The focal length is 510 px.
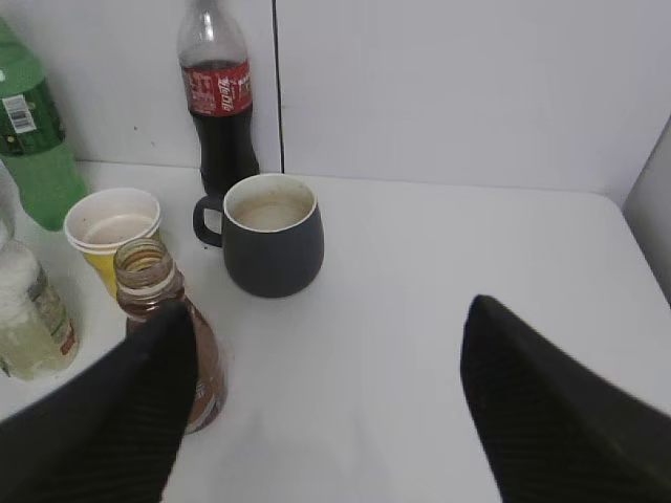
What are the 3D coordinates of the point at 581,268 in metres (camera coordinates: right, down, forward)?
(0.227, 0.034, 0.483)

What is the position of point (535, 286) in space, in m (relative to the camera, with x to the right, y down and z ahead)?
(0.178, 0.049, 0.466)

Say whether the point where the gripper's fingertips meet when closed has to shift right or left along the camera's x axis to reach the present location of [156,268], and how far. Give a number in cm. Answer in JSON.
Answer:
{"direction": "left", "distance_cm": 9.4}

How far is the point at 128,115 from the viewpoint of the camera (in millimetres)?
550

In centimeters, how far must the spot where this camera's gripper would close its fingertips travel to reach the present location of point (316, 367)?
29.1

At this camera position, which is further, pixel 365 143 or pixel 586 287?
pixel 365 143

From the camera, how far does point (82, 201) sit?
416 millimetres

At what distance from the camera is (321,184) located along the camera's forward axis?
56.8 cm

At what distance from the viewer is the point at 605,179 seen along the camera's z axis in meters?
0.560

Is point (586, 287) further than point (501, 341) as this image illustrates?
Yes

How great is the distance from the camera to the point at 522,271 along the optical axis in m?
0.479

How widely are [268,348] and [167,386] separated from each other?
0.320m

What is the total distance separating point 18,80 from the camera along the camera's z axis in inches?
16.12

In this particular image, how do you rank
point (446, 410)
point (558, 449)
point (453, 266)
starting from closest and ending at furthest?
point (558, 449)
point (446, 410)
point (453, 266)

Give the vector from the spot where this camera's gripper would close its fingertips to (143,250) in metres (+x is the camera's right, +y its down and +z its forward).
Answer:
(-0.104, -0.015, 0.159)

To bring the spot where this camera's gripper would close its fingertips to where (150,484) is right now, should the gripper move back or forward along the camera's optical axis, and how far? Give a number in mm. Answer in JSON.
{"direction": "back", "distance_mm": 28}

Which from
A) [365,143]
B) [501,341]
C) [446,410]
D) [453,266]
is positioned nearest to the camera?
[501,341]

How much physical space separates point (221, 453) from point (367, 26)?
0.367 meters

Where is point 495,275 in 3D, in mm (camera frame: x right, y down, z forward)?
(145, 39, 475)

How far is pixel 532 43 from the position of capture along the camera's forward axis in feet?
1.514

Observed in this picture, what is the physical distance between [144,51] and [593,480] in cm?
52.4

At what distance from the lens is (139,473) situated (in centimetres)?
8.8

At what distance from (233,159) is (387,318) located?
21.5 cm

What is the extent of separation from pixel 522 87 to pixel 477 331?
1.434 ft

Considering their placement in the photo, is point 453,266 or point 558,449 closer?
point 558,449

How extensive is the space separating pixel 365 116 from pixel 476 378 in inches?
17.28

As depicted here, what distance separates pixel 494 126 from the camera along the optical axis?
0.523 m
